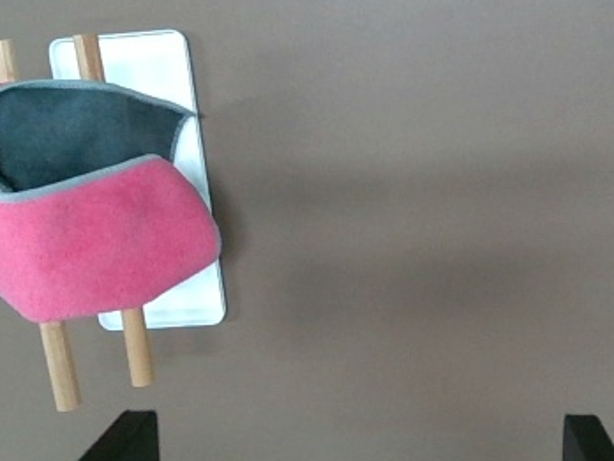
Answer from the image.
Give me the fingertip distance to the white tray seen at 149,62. Straight-line range from the fingertips to the white tray seen at 149,62: 43.1 centimetres.
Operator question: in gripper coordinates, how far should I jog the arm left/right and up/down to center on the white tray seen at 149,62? In the tool frame, pointing the fingers straight at the white tray seen at 149,62 calls for a shift of 18.9 centimetres to the left and 11.1 centimetres up.
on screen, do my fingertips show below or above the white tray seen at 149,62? The fingertips appear below the white tray seen at 149,62 in the photo.
